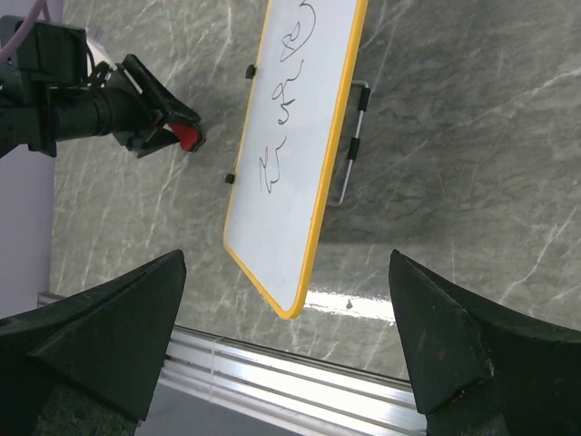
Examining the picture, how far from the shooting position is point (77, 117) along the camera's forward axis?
38.9cm

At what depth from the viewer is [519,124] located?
348 mm

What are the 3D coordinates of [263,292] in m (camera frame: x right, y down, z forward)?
(-0.028, 0.063, 0.298)

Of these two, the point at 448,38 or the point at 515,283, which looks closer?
the point at 515,283

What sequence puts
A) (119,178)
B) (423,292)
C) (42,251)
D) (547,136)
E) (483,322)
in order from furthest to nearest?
1. (42,251)
2. (119,178)
3. (547,136)
4. (423,292)
5. (483,322)

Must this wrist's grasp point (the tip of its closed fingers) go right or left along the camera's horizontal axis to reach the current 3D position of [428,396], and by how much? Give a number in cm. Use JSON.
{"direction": "right", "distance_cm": 4.3}

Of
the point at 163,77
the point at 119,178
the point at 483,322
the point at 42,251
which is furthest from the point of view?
the point at 42,251

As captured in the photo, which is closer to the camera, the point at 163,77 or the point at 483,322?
the point at 483,322

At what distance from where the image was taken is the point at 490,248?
0.357m

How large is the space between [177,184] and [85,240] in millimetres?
269

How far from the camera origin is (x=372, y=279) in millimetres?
415

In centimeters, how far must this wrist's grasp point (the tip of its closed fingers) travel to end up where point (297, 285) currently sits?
9.6

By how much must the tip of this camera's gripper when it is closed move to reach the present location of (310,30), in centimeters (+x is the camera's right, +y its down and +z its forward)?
(1.6, -17.5, 15.1)

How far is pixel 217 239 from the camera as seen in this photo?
530 mm

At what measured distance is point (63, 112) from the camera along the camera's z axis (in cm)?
37.5

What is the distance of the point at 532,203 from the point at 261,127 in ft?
0.935

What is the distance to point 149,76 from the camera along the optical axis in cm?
46.2

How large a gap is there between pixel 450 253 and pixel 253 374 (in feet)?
1.004

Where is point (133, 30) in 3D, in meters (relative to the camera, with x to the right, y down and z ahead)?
(-0.299, -0.338, 0.644)

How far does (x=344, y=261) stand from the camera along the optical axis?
0.432 m

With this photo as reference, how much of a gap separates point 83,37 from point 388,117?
335 mm

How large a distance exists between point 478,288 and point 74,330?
371mm

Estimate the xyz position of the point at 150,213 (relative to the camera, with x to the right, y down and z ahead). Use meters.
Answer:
(-0.251, -0.004, 0.604)

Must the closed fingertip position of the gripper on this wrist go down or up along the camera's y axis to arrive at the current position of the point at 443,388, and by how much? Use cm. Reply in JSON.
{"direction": "down", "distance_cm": 2.6}

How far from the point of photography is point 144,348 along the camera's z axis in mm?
111

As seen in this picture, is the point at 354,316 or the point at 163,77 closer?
the point at 354,316

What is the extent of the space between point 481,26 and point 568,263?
252 mm
